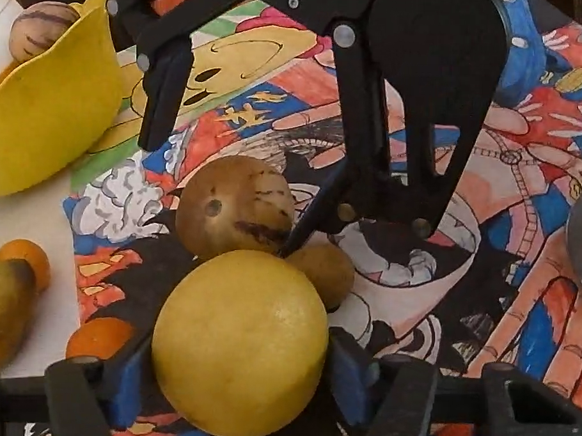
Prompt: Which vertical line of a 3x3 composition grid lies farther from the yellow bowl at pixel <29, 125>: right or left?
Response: Right.

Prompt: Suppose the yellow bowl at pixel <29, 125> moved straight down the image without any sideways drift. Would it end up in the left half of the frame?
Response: Yes.

